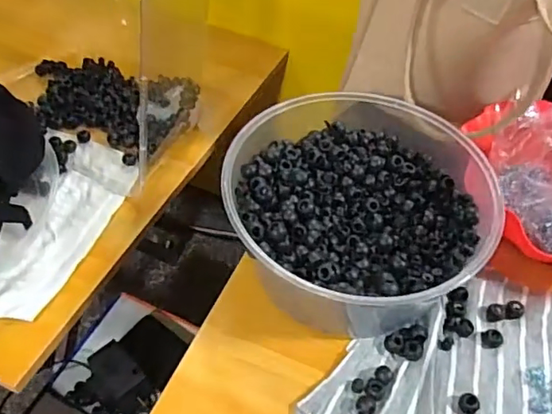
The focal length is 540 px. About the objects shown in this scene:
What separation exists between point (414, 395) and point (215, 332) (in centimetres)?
16.8

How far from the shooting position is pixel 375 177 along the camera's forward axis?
0.507 m

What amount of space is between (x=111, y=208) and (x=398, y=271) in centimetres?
31.8

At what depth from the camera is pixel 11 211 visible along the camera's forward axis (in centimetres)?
49.5

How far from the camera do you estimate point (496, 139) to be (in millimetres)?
583

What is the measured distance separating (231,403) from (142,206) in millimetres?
255

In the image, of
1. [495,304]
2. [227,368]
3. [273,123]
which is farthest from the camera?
[273,123]

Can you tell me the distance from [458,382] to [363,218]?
0.156m

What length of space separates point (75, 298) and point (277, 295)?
195 mm

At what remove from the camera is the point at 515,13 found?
48.6 cm

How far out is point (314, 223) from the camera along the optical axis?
455 mm

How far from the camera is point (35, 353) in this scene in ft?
1.570

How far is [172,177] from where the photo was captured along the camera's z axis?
639mm

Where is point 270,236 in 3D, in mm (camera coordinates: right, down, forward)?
(-4, 23, 424)

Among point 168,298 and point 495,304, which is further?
point 168,298

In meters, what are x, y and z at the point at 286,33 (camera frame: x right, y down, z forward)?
(0.016, -0.258, 0.811)

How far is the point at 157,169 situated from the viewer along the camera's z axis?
2.079 feet

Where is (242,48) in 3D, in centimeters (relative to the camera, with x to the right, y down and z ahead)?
(-4.9, -23.2, 80.1)

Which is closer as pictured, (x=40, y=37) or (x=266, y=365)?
(x=266, y=365)

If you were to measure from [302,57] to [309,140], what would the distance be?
13.81 inches

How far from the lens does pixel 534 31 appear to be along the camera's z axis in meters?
0.510

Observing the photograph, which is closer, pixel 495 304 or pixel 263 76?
pixel 495 304

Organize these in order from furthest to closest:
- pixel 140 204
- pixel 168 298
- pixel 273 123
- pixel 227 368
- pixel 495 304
pixel 168 298, pixel 273 123, pixel 140 204, pixel 495 304, pixel 227 368
